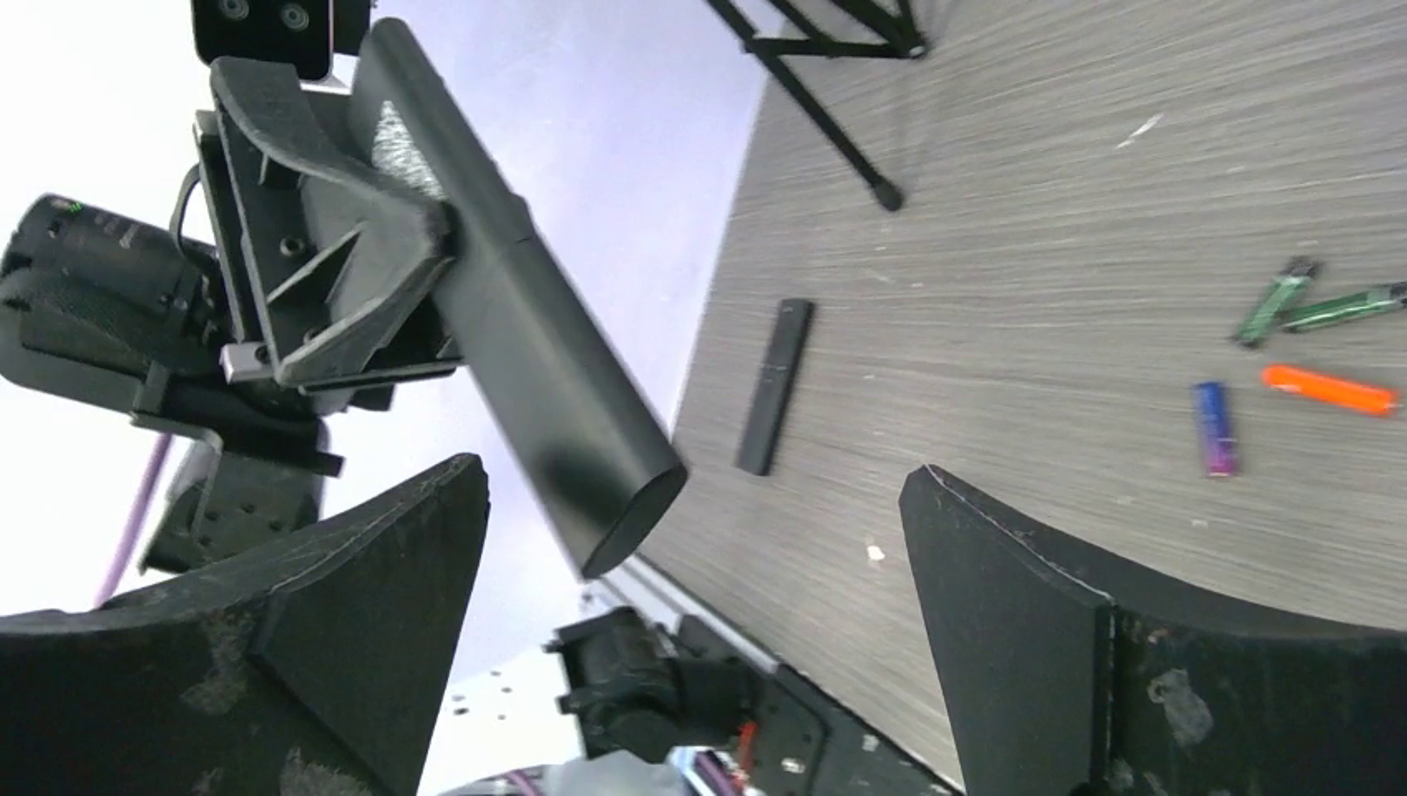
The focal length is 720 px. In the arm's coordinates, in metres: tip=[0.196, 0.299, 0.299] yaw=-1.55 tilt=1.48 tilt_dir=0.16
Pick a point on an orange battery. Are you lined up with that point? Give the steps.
Orange battery: pixel (1369, 398)
Where the gripper would land if lowered vertically: (692, 481)
Gap right in the image ≈ 0.054 m
Gap up in the image ≈ 0.078 m
Image right, in the arm's axes = (cos(yaw), sin(yaw)) = (cos(-1.55), sin(-1.55)) = (0.021, -1.000)
Image up, in the arm's axes = (-sin(yaw), cos(yaw)) = (1.000, 0.021)
Move = gap right × image right + gap up × image up = 0.054 × (0.021, -1.000) + 0.078 × (1.000, 0.021) = (0.079, -0.052) m
Target = tip + move = (0.196, 0.299) + (0.079, -0.052) = (0.275, 0.247) m
Distance to move = √(0.079² + (-0.052)²) = 0.095 m
Lined up (within 0.02 m)? 0.095 ≥ 0.02, so no
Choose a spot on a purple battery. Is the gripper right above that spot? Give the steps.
Purple battery: pixel (1208, 393)
Where the gripper would land if lowered vertically: (692, 481)
Gap right in the image ≈ 0.004 m
Gap up in the image ≈ 0.104 m
Image right, in the arm's axes = (cos(yaw), sin(yaw)) = (cos(-1.55), sin(-1.55)) = (0.021, -1.000)
Image up, in the arm's axes = (-sin(yaw), cos(yaw)) = (1.000, 0.021)
Move = gap right × image right + gap up × image up = 0.004 × (0.021, -1.000) + 0.104 × (1.000, 0.021) = (0.104, -0.002) m
Target = tip + move = (0.196, 0.299) + (0.104, -0.002) = (0.300, 0.297) m
Distance to move = √(0.104² + (-0.002)²) = 0.104 m
Lined up (within 0.02 m)? 0.104 ≥ 0.02, so no
